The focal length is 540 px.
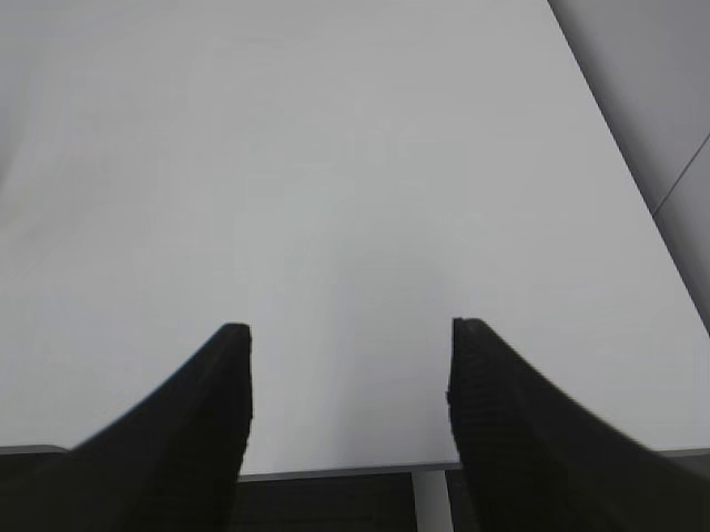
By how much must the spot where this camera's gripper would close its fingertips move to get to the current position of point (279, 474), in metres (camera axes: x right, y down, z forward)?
(-0.046, 0.112, 0.208)

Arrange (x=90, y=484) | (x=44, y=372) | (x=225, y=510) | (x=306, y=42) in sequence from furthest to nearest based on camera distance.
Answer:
(x=306, y=42) → (x=44, y=372) → (x=225, y=510) → (x=90, y=484)

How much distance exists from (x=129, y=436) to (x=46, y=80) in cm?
56.6

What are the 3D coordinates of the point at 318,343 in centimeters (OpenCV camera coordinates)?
(-2.7, 6.8, 37.8)

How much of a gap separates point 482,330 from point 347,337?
0.910 feet

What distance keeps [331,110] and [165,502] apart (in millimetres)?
479

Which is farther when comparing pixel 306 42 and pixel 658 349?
pixel 306 42

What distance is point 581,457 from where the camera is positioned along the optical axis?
0.229 ft

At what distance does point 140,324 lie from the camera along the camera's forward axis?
1.266ft

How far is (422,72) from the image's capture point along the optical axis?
21.78 inches

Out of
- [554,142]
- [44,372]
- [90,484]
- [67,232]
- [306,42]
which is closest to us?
[90,484]

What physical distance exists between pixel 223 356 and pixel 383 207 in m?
0.359

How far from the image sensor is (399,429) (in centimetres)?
34.5

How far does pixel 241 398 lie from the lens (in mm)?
108

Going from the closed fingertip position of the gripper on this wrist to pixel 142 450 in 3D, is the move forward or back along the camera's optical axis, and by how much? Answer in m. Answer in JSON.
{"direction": "back", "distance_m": 0.049}

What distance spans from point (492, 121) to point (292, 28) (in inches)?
9.60

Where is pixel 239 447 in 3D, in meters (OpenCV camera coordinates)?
(-0.023, 0.040, 0.108)

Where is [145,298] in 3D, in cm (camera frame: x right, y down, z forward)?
(-15.4, 3.8, 39.8)

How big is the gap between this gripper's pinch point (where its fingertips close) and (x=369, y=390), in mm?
249

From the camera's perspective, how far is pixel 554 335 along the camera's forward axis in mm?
385

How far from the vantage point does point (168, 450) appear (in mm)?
72

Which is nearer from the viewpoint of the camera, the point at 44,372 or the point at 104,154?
the point at 44,372

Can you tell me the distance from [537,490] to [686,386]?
35.8cm

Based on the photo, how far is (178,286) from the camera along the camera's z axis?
15.91 inches

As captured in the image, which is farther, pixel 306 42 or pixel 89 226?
pixel 306 42

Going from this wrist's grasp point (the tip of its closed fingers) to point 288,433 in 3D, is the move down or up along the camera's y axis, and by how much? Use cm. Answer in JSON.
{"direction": "down", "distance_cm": 9.3}

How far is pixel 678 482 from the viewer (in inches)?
2.51
